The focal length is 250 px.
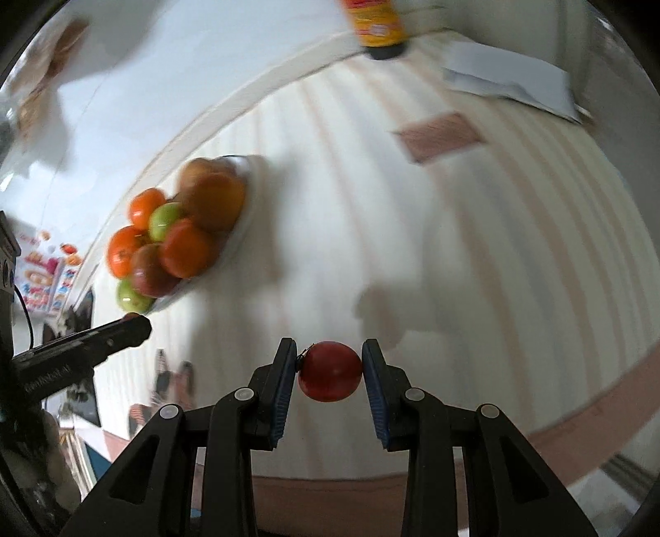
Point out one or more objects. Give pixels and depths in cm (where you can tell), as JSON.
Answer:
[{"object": "yellow-labelled bottle", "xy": [378, 24]}, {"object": "dish", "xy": [173, 299], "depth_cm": 28.4}]

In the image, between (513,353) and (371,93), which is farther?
(371,93)

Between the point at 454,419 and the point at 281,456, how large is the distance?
0.587ft

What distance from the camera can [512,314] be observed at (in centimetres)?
14.0

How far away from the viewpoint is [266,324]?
21.7 centimetres

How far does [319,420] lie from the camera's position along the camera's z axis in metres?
0.177

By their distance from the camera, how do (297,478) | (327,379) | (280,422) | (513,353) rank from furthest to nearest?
(297,478) → (513,353) → (327,379) → (280,422)

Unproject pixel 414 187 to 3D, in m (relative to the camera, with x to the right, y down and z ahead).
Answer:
(0.070, -0.075, 0.190)

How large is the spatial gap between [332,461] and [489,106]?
355mm

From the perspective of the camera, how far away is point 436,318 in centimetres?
16.2

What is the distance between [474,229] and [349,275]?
10.2cm

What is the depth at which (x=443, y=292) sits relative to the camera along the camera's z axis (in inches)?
6.45

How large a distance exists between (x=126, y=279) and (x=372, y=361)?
0.328 meters

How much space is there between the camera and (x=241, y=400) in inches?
2.70

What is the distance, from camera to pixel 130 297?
252 millimetres

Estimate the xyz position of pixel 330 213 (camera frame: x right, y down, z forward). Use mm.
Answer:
(2, -58, 216)

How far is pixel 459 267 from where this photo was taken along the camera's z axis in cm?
16.3

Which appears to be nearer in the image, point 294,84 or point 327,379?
point 327,379
